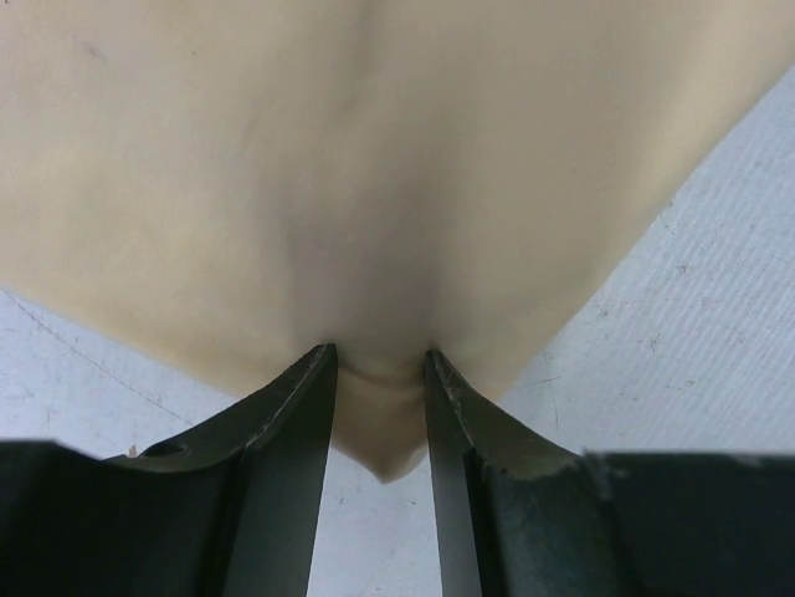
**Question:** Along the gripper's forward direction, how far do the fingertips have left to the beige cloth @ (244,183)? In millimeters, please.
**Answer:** 28 millimeters.

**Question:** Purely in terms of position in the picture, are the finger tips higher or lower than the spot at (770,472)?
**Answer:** Higher.

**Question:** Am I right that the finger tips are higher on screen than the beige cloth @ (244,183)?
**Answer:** No.

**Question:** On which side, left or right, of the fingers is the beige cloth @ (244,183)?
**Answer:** Left.

